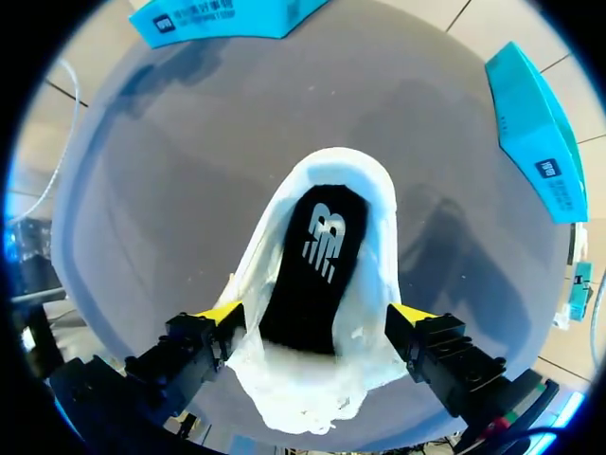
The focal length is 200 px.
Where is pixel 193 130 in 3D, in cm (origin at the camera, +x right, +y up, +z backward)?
(-15.3, 12.8, -18.9)

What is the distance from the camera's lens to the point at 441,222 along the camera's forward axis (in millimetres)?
207

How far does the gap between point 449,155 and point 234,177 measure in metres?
0.268

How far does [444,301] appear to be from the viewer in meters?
0.209

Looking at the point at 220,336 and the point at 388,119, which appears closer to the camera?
the point at 220,336

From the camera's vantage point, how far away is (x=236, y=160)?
0.634 feet

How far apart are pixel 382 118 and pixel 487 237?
8.83 inches

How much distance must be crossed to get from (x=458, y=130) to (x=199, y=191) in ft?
1.170

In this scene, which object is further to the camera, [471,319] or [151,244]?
[471,319]

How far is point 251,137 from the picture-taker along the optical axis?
19.4 centimetres

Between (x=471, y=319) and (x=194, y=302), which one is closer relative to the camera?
(x=194, y=302)

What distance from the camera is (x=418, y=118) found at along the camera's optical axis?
20.5 centimetres

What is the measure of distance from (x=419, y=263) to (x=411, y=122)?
6.87 inches

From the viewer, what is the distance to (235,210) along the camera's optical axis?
7.63 inches

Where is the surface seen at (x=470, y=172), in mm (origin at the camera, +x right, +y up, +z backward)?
(217, 85, -210)

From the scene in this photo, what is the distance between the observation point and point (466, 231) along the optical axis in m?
0.210

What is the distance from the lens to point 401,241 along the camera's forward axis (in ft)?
0.669

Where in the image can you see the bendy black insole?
(317, 275)

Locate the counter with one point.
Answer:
(171,171)
